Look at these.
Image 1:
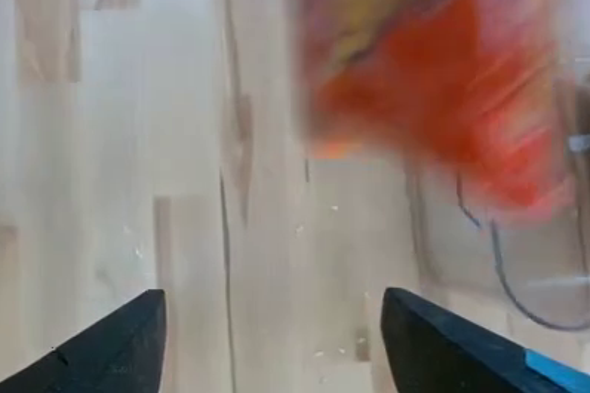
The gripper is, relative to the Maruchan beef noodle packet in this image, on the left.
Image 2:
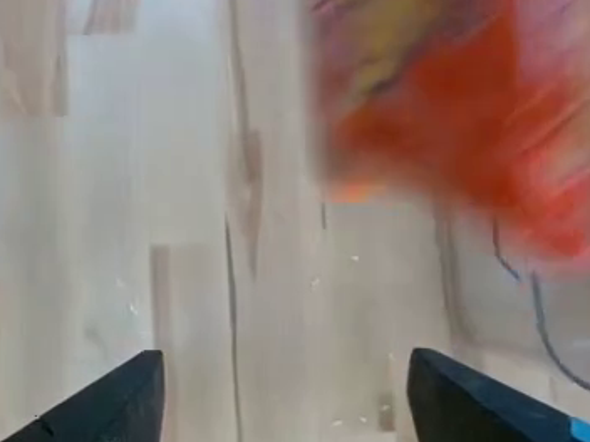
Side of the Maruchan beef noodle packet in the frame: right.
